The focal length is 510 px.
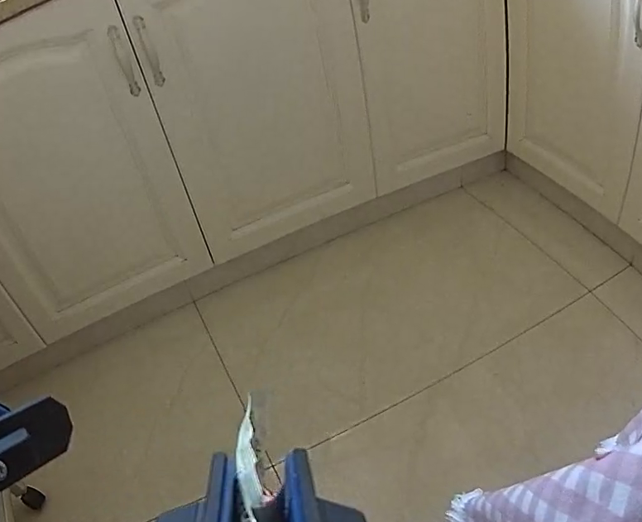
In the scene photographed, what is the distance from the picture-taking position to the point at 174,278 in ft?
3.57

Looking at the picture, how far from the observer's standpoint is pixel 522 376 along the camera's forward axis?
0.90 meters

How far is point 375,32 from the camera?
0.97 meters

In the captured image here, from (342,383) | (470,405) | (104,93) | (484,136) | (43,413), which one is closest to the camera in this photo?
(43,413)

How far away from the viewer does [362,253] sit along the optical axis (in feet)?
3.94

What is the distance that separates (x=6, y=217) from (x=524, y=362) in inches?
40.22

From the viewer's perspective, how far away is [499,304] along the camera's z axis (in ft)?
3.40

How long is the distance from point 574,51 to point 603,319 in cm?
57.9

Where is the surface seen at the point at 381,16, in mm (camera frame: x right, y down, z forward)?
(135, -502, 958)

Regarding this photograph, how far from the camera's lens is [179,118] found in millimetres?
894

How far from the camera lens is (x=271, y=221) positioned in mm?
1128

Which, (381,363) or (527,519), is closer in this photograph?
(527,519)

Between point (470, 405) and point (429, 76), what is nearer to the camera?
point (470, 405)

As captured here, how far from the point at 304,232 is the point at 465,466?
64.1cm

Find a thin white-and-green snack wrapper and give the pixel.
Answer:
(247, 462)

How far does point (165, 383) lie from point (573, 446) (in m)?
0.80

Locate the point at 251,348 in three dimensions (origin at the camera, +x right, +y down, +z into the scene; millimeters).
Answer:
(-141, 179, 1029)

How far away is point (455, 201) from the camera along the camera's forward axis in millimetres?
1307
